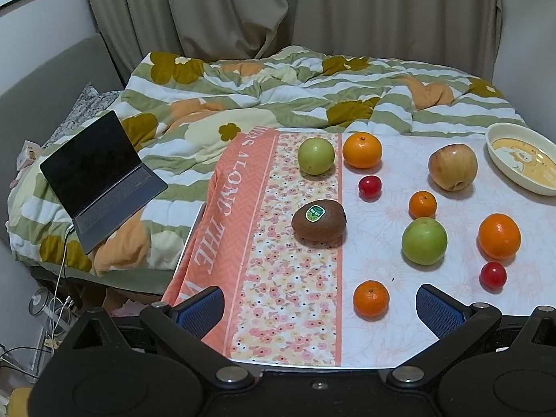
What is the larger object in real life, the green fruit at pixel (423, 237) or the red tomato at pixel (492, 274)?
Answer:
the green fruit
With the green fruit at pixel (423, 237) as the goal, is the required motion of the cream plate at pixel (528, 157) to the left or to the right in the image?
Answer:
left
In this photo, with respect to the kiwi, does the green fruit at pixel (423, 237) appear left or right?
Answer:
right
Imagine the robot picked up the red tomato at pixel (492, 274) and placed it at the cream plate at pixel (528, 157). Would it have moved the object closer to the camera or farther from the camera?
Answer:
farther
